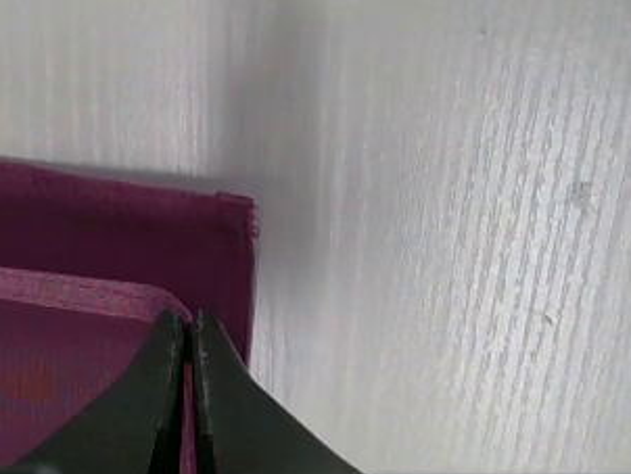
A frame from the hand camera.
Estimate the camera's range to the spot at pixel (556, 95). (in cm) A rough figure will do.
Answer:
Depth: 17 centimetres.
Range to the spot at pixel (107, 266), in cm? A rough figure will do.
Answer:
I'd say 18 centimetres.
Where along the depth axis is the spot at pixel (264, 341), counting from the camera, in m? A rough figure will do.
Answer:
Estimated at 0.19 metres.
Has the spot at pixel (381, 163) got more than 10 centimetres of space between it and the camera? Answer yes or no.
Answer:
yes
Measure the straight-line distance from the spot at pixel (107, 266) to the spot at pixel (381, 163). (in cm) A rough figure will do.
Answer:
Approximately 6 centimetres.
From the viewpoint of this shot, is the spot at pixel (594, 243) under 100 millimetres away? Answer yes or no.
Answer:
no
